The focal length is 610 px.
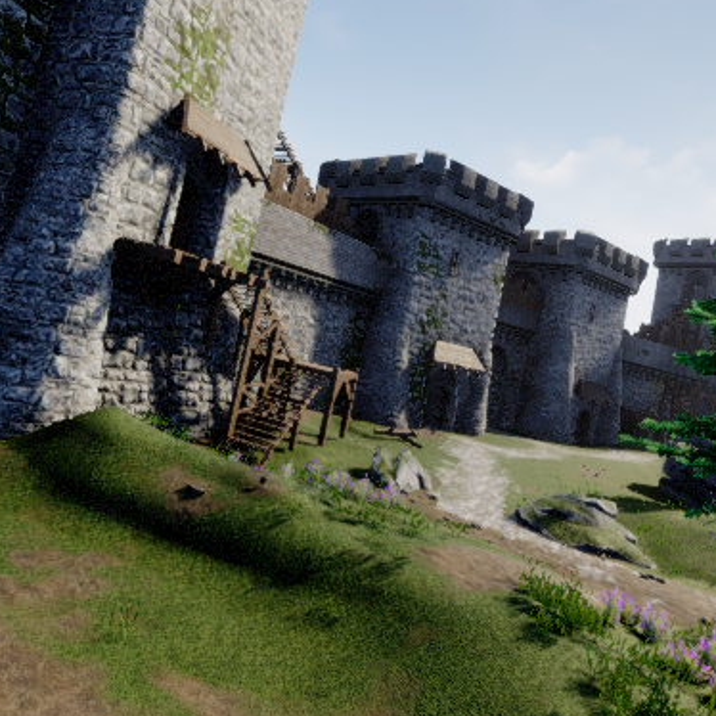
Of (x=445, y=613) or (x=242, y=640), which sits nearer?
(x=242, y=640)

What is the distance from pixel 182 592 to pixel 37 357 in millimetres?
7220

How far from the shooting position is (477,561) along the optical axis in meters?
14.4

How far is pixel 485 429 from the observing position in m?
49.6

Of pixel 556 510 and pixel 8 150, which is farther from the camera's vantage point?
pixel 556 510

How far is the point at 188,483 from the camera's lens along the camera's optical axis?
14.4 m

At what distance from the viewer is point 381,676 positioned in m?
10.1

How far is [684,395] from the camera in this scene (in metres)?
68.5

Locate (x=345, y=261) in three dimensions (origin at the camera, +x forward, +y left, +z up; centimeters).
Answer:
(3489, 79, 573)

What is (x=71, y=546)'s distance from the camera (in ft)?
40.0

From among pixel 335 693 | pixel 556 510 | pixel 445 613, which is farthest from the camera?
pixel 556 510

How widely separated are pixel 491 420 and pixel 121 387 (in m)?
39.8

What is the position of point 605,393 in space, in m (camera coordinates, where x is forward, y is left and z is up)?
(57.01, -21.46, -2.56)

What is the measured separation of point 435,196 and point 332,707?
32.5 metres

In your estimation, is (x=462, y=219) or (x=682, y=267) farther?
(x=682, y=267)

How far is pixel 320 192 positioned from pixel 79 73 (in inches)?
709

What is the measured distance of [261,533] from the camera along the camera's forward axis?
13364mm

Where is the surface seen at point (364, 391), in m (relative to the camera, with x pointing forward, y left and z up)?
(38.24, -0.27, -1.76)

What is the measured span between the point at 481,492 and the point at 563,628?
15377 millimetres

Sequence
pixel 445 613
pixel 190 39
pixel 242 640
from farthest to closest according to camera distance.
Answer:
1. pixel 190 39
2. pixel 445 613
3. pixel 242 640

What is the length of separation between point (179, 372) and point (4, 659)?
1332cm

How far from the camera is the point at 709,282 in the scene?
234ft

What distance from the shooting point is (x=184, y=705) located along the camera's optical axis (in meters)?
8.51
